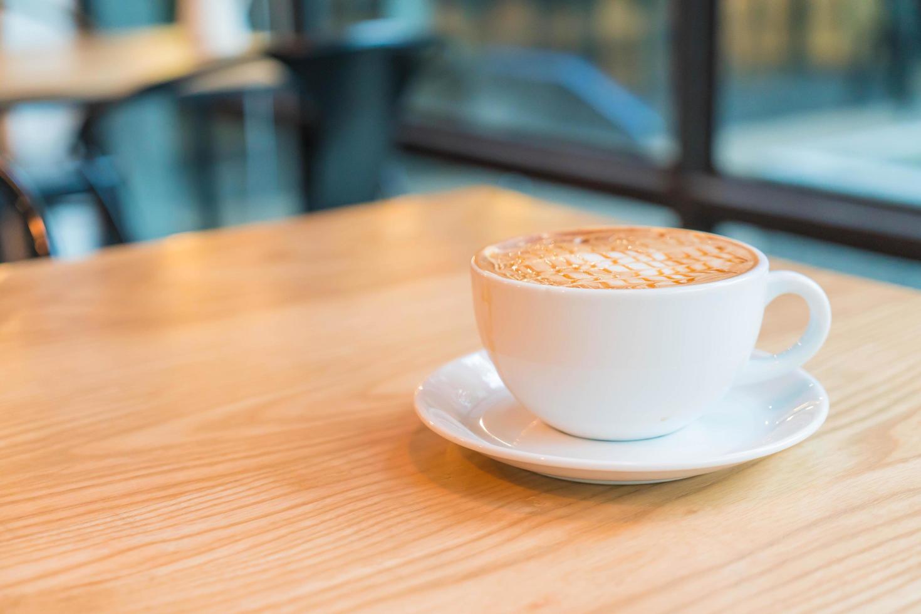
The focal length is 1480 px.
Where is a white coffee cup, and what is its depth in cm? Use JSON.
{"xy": [637, 348], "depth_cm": 52.7}
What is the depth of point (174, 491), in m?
0.552
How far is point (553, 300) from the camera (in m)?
0.529
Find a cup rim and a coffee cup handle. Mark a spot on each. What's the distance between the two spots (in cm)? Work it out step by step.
Cup rim: pixel (641, 292), depth: about 52.1 cm
Coffee cup handle: pixel (807, 337), depth: about 57.6 cm
Gap across the image: about 7.4 cm
Depth gap = 57.6 - 52.1 = 5.5 cm
Straight-line distance = sqrt(gap across the image^2 + depth gap^2) = sqrt(7.4^2 + 5.5^2) = 9.2 cm
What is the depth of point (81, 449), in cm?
59.4
